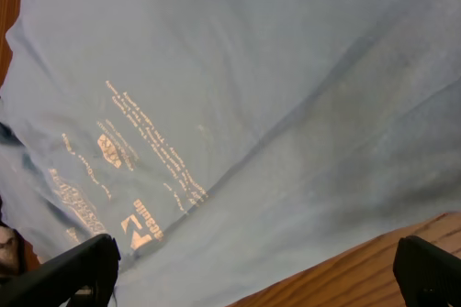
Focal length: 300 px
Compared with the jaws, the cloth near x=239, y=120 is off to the left.
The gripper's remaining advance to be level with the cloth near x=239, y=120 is 0.14 meters.
